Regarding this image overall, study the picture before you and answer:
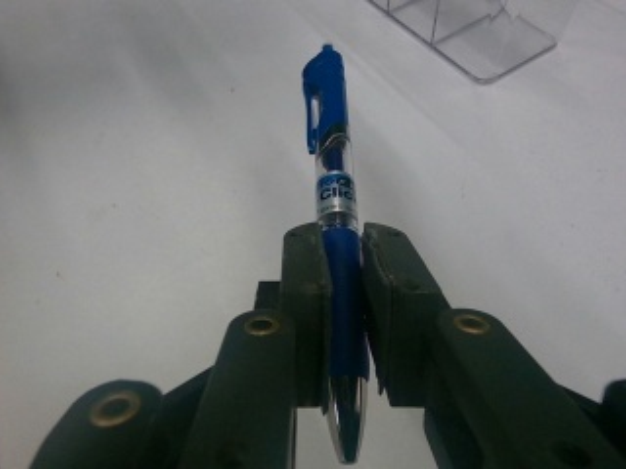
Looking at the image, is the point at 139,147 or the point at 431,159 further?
the point at 139,147

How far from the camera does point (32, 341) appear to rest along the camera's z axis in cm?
18.2

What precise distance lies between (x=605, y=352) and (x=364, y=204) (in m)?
0.110

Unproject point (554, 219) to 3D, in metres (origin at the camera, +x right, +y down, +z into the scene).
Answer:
(0.105, -0.006, 0.186)

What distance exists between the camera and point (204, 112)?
24.2 centimetres

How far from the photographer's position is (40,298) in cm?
19.2

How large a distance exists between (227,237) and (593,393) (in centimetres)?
15.7

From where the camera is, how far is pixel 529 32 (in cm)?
24.5

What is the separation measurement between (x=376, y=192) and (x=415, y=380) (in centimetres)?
13.4

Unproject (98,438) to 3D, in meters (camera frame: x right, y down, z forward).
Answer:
(-0.026, 0.025, 0.051)

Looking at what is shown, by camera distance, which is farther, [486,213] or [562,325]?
[486,213]

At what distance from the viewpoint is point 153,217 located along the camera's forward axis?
20.8 centimetres

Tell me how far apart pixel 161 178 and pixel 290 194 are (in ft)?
0.230

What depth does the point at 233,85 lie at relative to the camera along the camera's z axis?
25.2 centimetres

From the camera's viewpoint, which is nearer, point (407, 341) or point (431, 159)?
point (407, 341)

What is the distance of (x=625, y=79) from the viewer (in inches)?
8.74

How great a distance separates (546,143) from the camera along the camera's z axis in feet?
0.678
